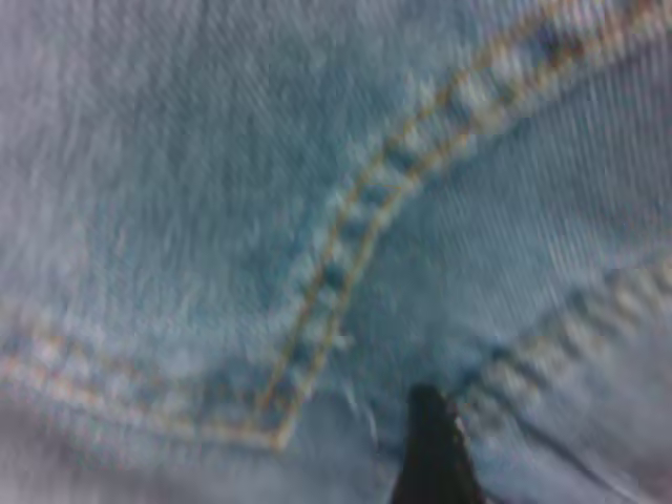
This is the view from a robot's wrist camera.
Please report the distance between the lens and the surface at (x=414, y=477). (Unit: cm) 9.0 centimeters.
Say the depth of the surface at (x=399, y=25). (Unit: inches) 4.3 inches.
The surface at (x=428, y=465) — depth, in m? 0.093 meters.
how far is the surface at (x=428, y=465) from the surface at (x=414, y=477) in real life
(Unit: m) 0.004 meters.
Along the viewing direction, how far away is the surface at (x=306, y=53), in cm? 11.0 centimeters.
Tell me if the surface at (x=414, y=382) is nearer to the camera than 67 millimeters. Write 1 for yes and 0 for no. 0
